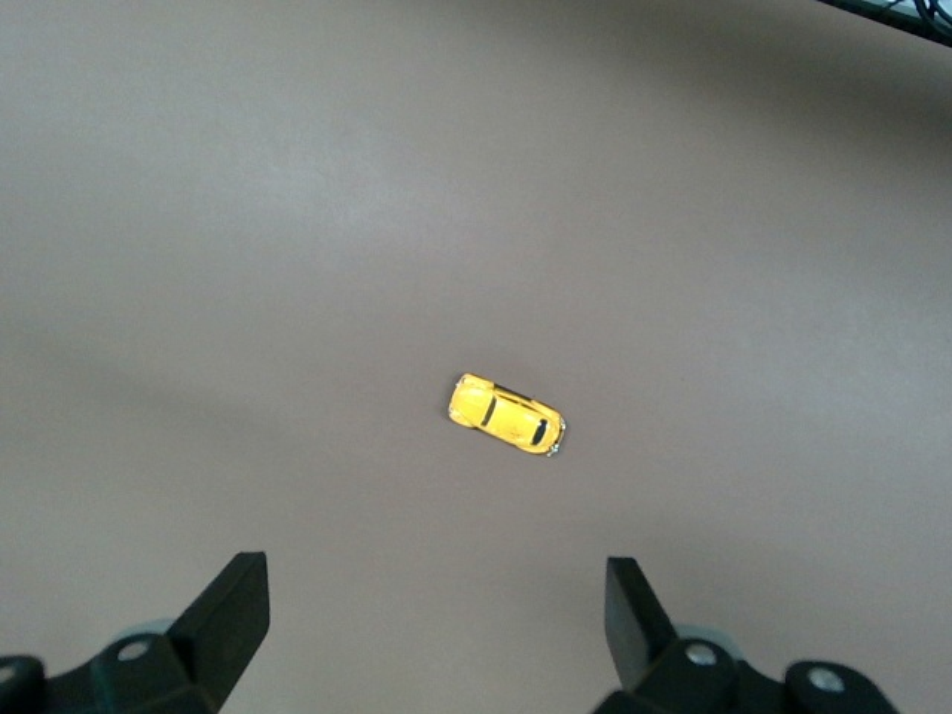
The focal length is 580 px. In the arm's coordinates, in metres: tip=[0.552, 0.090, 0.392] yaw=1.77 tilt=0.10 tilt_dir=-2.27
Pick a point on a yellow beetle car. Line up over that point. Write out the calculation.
Yellow beetle car: pixel (484, 405)
Going straight down, the gripper lands at: (490, 411)
Error right in the image ~ -0.005 m
Error up in the image ~ 0.005 m
Image right, in the arm's axes = (cos(yaw), sin(yaw)) = (cos(1.77), sin(1.77)) = (-0.198, 0.980)
Image up, in the arm's axes = (-sin(yaw), cos(yaw)) = (-0.980, -0.198)
Move = error right * image right + error up * image up = -0.005 * (-0.198, 0.980) + 0.005 * (-0.980, -0.198) = (-0.004, -0.006) m
Target = tip + move = (0.552, 0.090) + (-0.004, -0.006) = (0.548, 0.084) m
Length of the move = sqrt((-0.004)**2 + (-0.006)**2) = 0.007 m
Already lined up (within 0.02 m)? 0.007 < 0.02, so yes
